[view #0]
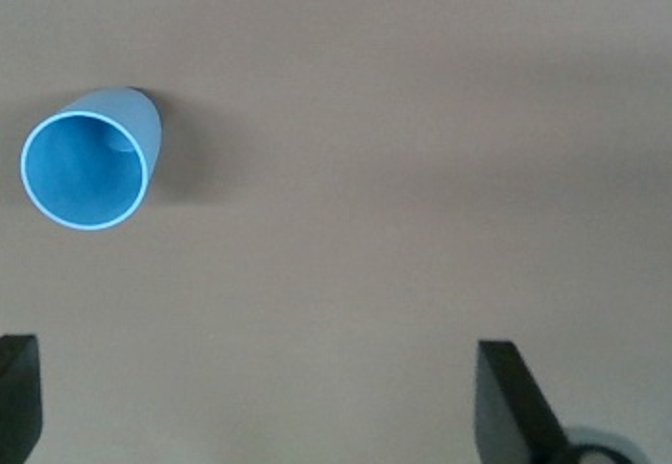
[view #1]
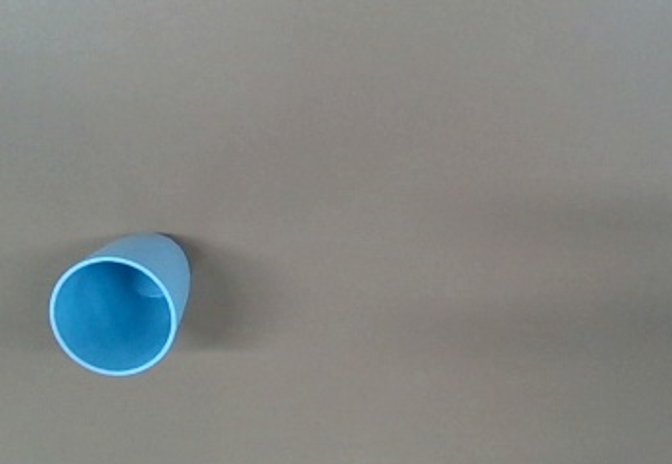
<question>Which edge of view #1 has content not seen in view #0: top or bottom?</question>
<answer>top</answer>
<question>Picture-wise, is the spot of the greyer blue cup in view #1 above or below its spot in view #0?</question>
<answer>below</answer>
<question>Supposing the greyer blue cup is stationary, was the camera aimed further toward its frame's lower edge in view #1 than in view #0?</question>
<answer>no</answer>
